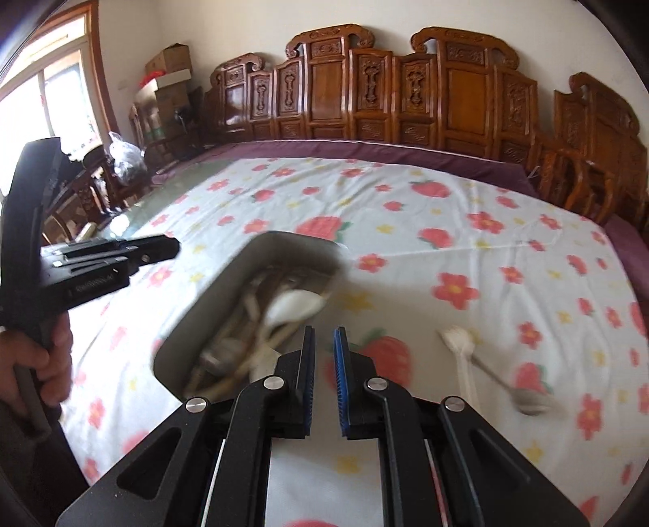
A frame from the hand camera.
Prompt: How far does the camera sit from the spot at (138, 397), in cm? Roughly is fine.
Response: 20 cm

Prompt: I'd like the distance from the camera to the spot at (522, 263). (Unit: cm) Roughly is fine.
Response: 27 cm

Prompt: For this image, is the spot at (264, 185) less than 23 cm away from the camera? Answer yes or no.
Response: No

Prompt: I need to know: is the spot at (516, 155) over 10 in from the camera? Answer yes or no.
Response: Yes

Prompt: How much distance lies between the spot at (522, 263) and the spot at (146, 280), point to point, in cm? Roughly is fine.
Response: 59 cm

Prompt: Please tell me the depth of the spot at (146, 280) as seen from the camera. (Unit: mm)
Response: 344 mm

